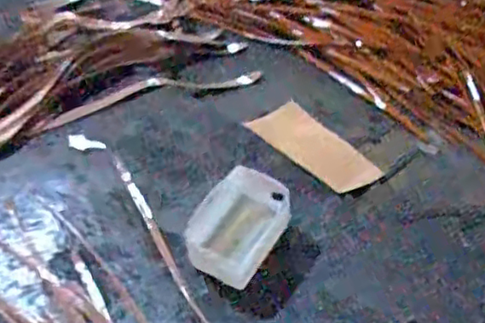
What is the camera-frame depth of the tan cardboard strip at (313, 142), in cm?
74.4
